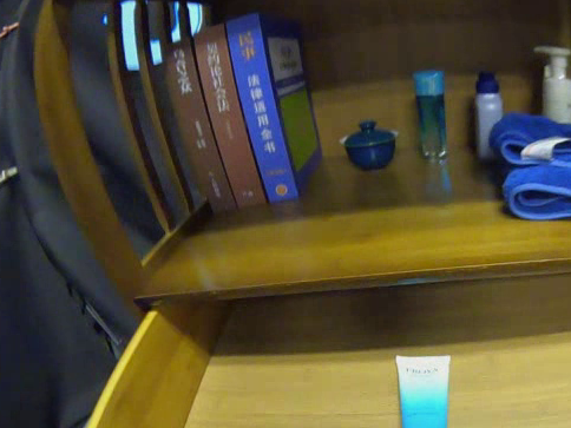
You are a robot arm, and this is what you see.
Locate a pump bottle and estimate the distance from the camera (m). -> (558, 85), 0.44m
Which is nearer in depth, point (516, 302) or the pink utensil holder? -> This image doesn't seem to have a pink utensil holder in it.
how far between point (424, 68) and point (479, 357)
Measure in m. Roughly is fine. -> About 0.53m apart.
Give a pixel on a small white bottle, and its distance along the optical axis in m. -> (489, 113), 0.48m
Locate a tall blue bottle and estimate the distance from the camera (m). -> (430, 113), 0.52m
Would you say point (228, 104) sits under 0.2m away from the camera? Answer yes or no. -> No.
